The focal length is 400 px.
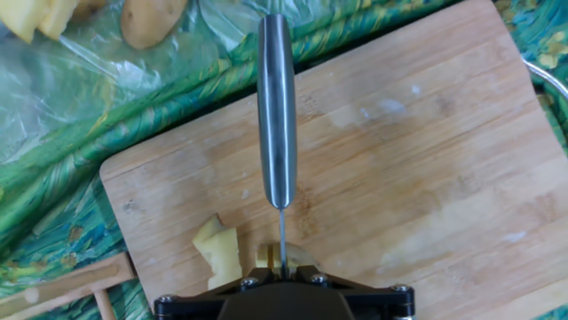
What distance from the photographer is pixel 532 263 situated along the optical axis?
0.269 meters

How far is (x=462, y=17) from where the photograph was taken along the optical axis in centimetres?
28.7

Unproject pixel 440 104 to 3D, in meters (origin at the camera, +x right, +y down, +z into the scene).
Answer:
(0.083, -0.037, 0.276)

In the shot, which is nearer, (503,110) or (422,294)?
(422,294)

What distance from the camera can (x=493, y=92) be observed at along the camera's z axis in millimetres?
282

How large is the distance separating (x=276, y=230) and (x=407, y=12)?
0.686 ft

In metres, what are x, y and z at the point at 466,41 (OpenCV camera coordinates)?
(0.105, -0.091, 0.285)

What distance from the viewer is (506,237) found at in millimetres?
269

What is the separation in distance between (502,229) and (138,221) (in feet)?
0.947

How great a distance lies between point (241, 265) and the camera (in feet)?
0.805

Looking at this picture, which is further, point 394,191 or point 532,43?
point 532,43

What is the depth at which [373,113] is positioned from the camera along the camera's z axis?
10.63 inches

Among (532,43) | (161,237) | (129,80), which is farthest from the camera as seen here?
(532,43)

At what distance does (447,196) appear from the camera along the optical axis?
268 millimetres

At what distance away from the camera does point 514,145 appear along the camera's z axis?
27.8 centimetres

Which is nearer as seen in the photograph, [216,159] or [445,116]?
[216,159]

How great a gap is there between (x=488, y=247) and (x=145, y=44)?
1.095 feet

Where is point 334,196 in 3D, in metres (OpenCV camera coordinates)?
(-0.004, 0.038, 0.259)

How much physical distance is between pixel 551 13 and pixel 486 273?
0.793ft

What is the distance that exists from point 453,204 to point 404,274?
0.069m

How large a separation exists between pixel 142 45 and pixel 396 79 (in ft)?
0.728

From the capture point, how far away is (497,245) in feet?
0.878

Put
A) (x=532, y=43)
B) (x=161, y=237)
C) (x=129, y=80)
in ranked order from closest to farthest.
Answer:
(x=161, y=237) < (x=129, y=80) < (x=532, y=43)
